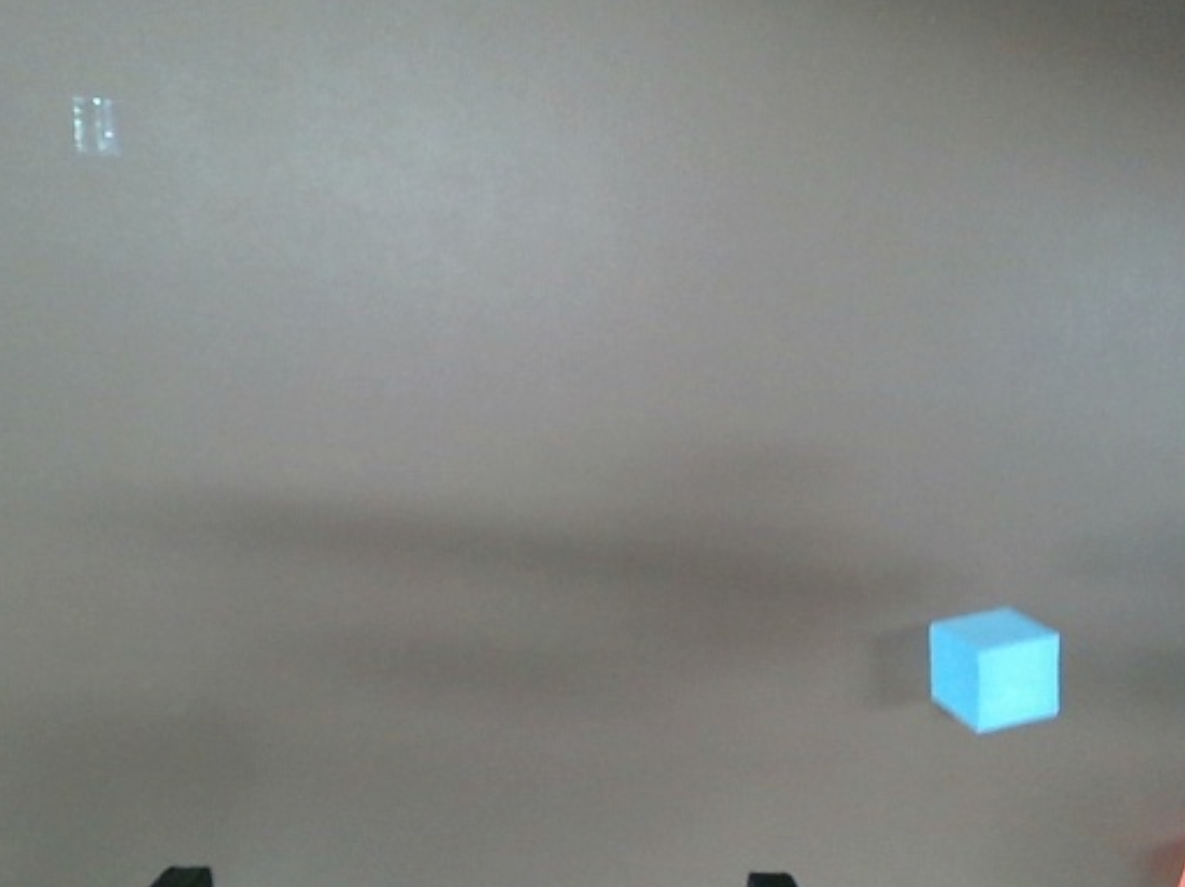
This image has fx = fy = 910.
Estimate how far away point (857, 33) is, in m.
0.541
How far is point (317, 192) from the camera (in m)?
0.523
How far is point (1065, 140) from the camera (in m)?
0.573
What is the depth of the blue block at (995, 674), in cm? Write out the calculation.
True size ≈ 8.8 cm
Opposite edges: (995, 608), (995, 732)
Size in the image = 732 − 608 = 124 px
Distance = focal length × true size ÷ size in the image = 910 × 8.8 ÷ 124 = 64.6 cm
